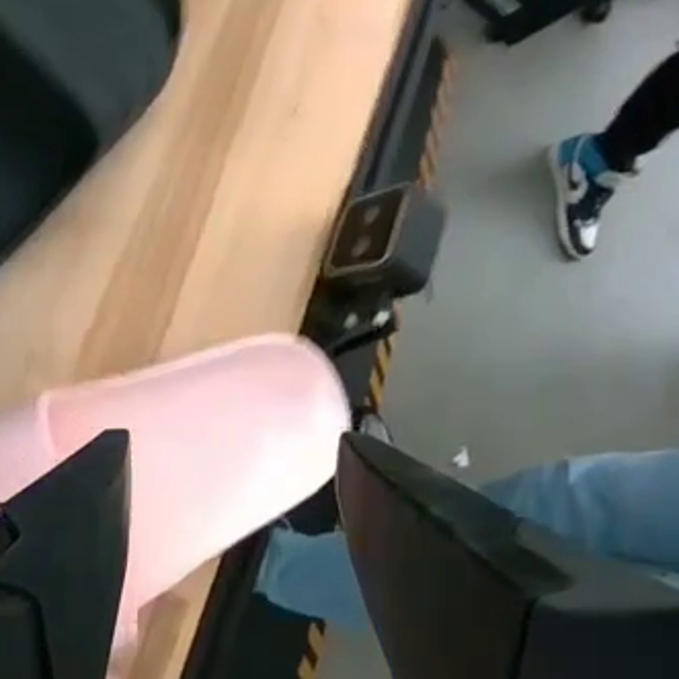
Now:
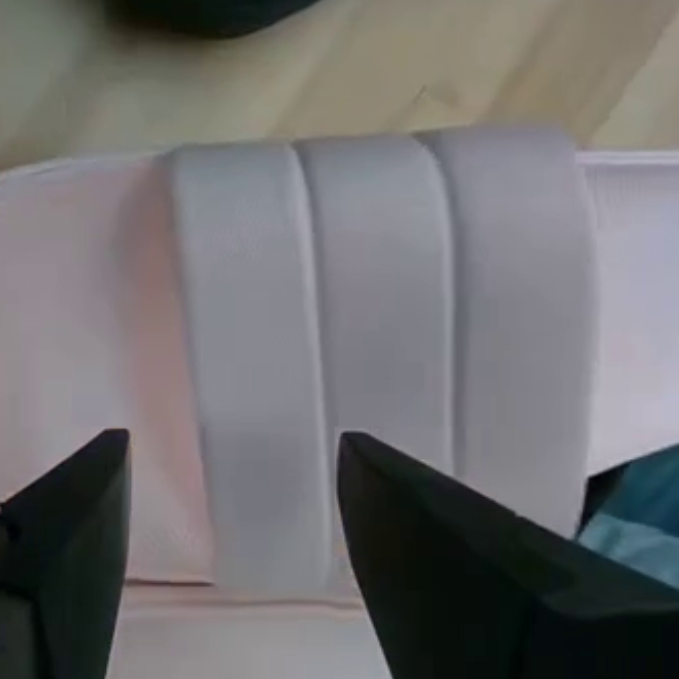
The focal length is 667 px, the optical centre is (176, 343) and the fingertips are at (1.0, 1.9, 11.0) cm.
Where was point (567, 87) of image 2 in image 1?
[131, 322]
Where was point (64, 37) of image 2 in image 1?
out of view
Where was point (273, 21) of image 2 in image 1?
out of view
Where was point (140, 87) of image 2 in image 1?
out of view
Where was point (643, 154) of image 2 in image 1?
[166, 365]
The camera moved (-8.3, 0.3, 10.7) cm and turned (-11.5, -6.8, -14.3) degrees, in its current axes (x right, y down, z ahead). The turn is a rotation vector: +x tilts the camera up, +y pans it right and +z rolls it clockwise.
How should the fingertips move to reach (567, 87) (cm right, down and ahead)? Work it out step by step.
In image 1: (131, 322)
Lens distortion: small
With the camera's turn undone = (131, 322) rotated by (11.5, 6.8, 14.3) degrees = (233, 186)
Parallax in x = 233 - 567 = -334 px
Pixels from centre = 233 - 176 = 57 px
Depth = (focal length * move right - pixels from centre * move ahead) / parallax = (667 * (-8.3) - 57 * 10.7) / (-334) = (-5536.1 - 609.9) / (-334) = -6146 / (-334) = 18.4 cm
Right of the camera ~ 10.9 cm
Down from the camera ~ -7.2 cm
Offset = (right, down, depth) - fingertips = (10.9, -7.2, 18.4) - (1.0, 1.9, 11.0) = (9.9, -9.1, 7.4) cm
Between the fingers? no
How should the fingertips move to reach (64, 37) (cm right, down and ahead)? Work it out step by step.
In image 1: out of view, so can't triangulate
Estimated depth ~ 14.4 cm
Right of the camera = (x - centre x) * depth / focal length = (64 - 176) * 14.4 / 667 = -2.4 cm
Down from the camera = (y - centre y) * depth / focal length = (37 - 343) * 14.4 / 667 = -6.6 cm
Offset = (right, down, depth) - fingertips = (-2.4, -6.6, 14.4) - (1.0, 1.9, 11.0) = (-3.4, -8.5, 3.4) cm
Between the fingers? no
